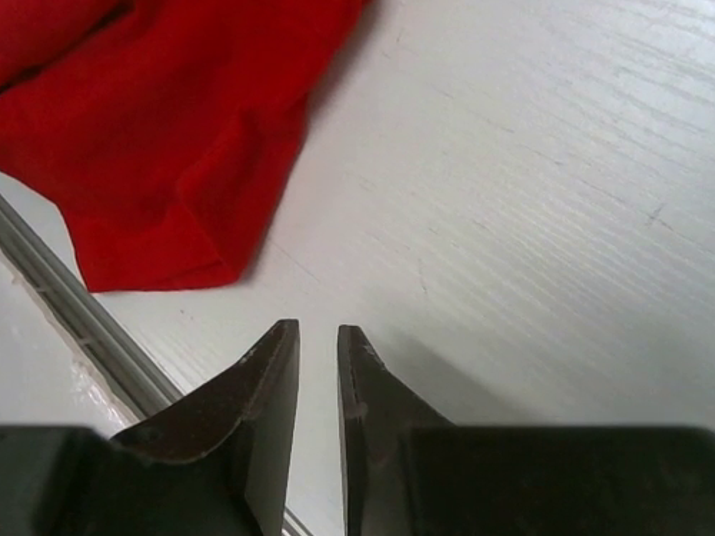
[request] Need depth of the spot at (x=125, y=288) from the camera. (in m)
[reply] About 0.264 metres
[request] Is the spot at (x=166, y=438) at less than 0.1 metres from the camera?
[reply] Yes
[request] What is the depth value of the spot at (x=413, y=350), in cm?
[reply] About 18.0 centimetres
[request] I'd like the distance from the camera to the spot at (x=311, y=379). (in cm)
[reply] About 20.8 centimetres
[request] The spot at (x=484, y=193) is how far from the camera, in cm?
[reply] About 16.1 centimetres
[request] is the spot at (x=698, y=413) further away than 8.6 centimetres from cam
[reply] Yes
